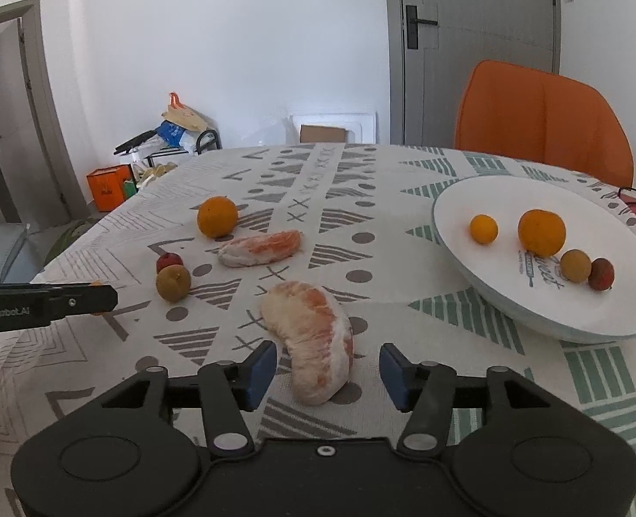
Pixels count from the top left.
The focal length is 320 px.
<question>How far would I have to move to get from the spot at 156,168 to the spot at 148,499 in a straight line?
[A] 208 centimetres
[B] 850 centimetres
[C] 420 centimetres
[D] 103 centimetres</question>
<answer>A</answer>
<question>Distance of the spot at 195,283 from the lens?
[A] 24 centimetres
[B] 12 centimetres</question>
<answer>A</answer>
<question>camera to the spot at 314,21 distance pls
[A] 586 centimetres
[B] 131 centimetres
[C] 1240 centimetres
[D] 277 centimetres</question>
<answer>B</answer>
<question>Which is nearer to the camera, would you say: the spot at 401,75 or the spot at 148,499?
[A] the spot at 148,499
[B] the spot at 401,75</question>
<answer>A</answer>
